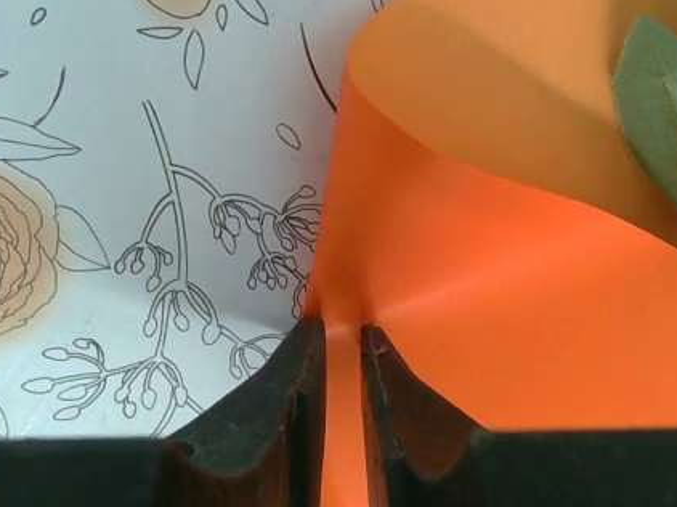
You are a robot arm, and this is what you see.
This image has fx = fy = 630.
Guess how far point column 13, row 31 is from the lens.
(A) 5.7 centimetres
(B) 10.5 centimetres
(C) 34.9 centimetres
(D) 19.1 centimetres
B
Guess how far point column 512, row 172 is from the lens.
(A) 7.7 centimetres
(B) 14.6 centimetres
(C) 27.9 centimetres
B
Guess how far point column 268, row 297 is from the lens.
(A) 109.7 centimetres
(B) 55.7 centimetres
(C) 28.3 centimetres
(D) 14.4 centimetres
D
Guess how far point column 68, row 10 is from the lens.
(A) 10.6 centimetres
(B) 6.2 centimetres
A
